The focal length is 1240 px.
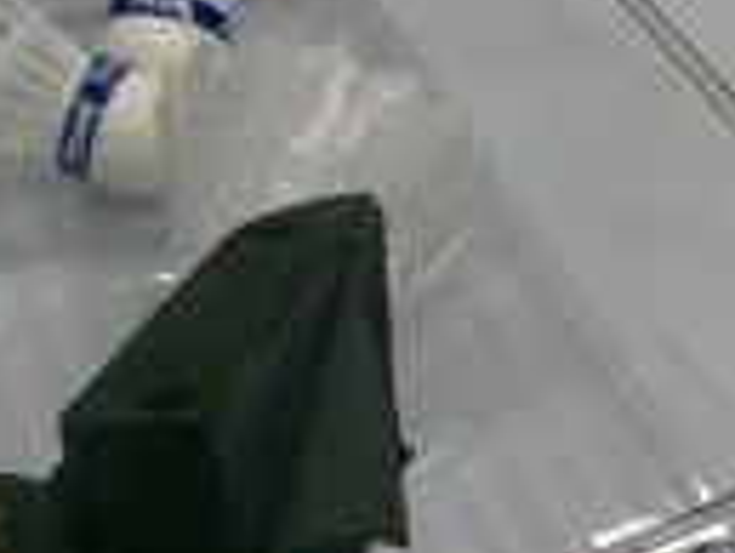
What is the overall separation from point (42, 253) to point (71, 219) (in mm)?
11

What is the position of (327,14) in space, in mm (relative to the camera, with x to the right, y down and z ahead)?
(-8, -67, 332)

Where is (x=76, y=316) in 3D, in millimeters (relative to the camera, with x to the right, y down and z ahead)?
(-54, 8, 261)

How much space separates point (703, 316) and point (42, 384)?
13.0 cm

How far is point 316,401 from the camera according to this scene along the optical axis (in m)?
0.09

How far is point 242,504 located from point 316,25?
259 millimetres

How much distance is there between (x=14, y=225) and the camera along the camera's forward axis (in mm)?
279

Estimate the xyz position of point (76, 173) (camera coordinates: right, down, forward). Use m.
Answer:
(-0.056, -0.020, 0.270)

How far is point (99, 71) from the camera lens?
0.26 m

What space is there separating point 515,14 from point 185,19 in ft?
0.31

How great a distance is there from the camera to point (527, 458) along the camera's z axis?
0.23 metres

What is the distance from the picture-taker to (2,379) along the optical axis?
25.0 cm

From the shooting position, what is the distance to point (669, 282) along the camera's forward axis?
265 mm

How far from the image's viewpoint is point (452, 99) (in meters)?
0.31

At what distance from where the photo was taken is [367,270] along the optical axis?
10.4cm

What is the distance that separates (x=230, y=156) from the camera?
228 mm

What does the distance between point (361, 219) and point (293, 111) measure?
0.12 meters
